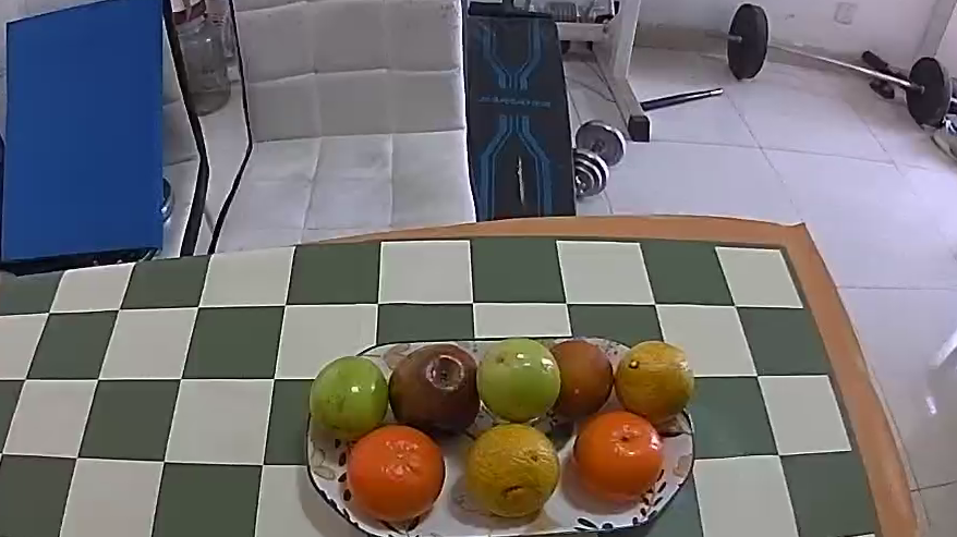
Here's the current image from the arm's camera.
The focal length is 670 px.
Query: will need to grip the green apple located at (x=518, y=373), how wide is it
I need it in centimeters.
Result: Maybe 5.4 cm.
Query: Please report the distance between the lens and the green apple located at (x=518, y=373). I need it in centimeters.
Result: Its depth is about 41.6 cm.
